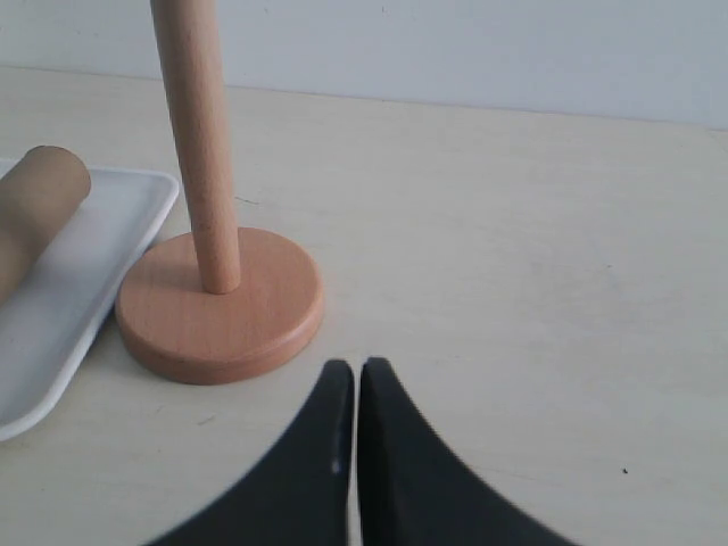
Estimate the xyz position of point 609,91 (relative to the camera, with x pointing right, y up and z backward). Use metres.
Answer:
(0.271, 0.174, -0.620)

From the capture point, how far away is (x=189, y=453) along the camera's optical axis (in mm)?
287

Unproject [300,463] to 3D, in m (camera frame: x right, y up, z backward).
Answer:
(-0.008, -0.029, -0.077)

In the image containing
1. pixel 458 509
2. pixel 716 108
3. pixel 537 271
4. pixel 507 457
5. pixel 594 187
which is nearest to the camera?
pixel 458 509

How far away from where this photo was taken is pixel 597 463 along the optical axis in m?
0.294

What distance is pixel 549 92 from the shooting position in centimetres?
62.6

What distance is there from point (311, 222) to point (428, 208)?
0.101m

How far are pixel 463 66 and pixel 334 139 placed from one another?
6.78 inches

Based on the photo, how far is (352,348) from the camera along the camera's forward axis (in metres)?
0.347

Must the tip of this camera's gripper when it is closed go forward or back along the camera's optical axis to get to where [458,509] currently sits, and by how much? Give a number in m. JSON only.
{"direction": "back", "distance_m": 0.054}

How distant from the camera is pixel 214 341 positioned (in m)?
0.320

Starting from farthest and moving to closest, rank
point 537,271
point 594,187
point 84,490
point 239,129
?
1. point 239,129
2. point 594,187
3. point 537,271
4. point 84,490

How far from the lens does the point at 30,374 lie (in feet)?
1.042

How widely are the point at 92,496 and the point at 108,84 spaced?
0.512 meters

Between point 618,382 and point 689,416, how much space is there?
0.130 ft

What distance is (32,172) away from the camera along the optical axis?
388 millimetres

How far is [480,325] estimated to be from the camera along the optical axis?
0.369m

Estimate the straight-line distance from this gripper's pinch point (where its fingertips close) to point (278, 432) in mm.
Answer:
194

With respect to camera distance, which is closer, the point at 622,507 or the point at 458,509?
the point at 458,509

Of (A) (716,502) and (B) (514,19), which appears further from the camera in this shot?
(B) (514,19)

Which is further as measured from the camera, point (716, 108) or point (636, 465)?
point (716, 108)

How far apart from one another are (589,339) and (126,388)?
0.283 meters

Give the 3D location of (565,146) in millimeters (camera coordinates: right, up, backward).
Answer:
(210, 107, -581)

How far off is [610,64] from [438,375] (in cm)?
44.0

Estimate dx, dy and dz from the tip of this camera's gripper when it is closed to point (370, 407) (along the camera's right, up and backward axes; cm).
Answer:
(0.2, 0.5, 2.5)

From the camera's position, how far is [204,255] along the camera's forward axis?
0.333 meters

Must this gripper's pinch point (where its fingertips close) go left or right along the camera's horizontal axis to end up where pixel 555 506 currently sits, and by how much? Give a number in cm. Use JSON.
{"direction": "right", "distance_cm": 9.4}
